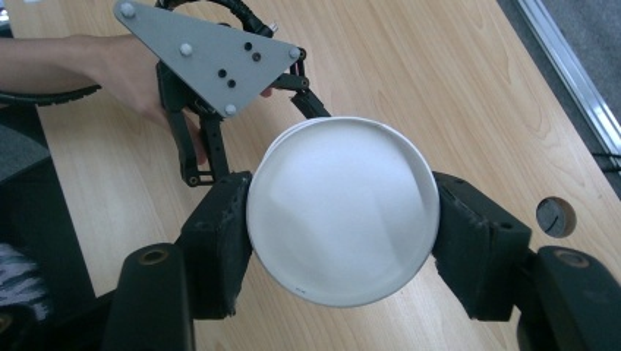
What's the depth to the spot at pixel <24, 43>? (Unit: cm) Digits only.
25.3
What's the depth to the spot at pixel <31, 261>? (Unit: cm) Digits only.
37.4
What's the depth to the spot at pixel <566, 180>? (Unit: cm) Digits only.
38.5
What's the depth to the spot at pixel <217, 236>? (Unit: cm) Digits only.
6.9
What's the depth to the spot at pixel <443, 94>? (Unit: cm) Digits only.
40.0
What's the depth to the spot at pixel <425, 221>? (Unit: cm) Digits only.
8.9
